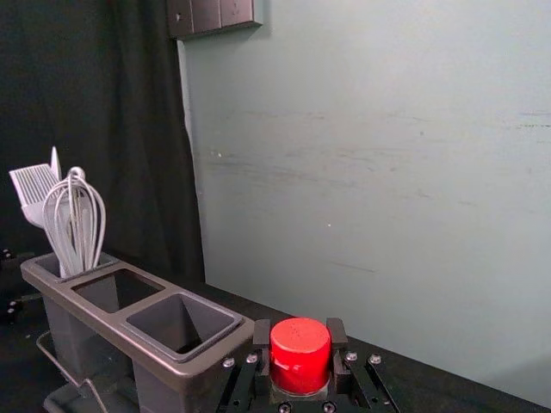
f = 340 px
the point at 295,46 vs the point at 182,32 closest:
the point at 295,46
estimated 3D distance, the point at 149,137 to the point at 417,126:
0.64m
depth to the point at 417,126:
0.61m
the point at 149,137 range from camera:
0.87m
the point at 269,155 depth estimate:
0.80m
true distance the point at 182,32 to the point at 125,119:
0.25m
